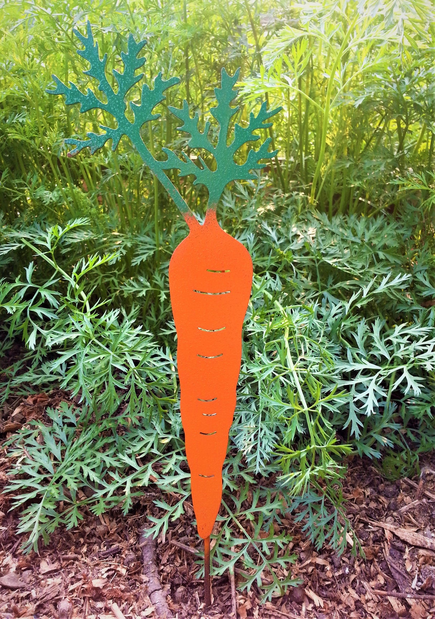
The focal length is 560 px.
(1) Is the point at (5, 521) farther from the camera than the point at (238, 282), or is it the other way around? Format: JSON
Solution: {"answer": "point at (5, 521)"}
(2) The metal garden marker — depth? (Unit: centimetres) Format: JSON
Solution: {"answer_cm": 37.9}
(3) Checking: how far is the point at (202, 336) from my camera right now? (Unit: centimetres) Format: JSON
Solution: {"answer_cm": 39.5}
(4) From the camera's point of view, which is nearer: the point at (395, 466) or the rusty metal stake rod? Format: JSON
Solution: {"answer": "rusty metal stake rod"}
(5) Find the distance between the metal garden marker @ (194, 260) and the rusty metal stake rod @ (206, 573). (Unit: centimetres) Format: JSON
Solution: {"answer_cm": 24.4}
